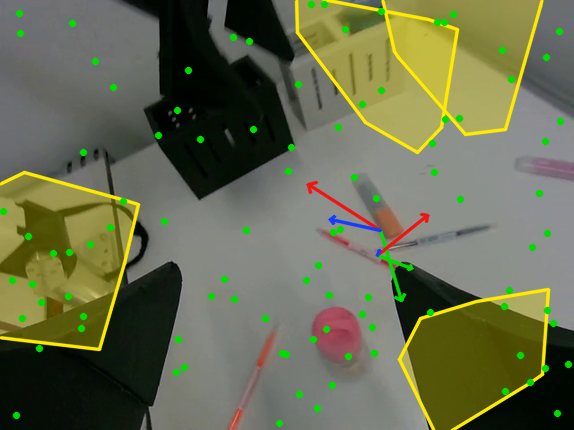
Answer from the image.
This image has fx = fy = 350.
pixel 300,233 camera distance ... 0.507 meters
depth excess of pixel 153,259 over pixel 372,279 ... 0.097 meters
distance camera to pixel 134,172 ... 0.666 meters
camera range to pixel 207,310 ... 0.472 meters
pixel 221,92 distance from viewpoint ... 0.302 meters
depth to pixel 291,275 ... 0.474 meters
